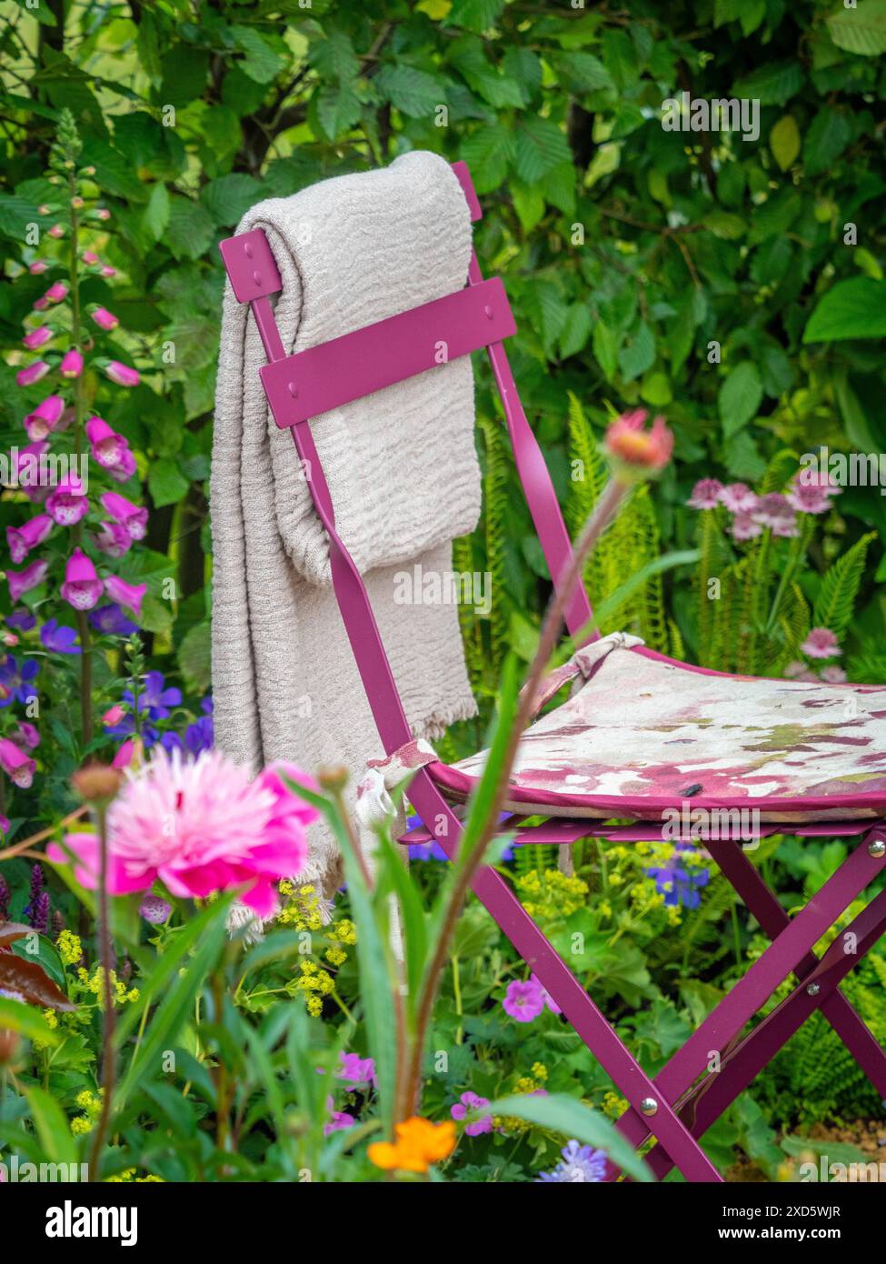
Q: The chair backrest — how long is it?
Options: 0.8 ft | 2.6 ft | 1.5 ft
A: 1.5 ft
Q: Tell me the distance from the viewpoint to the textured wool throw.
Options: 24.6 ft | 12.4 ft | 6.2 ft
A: 6.2 ft
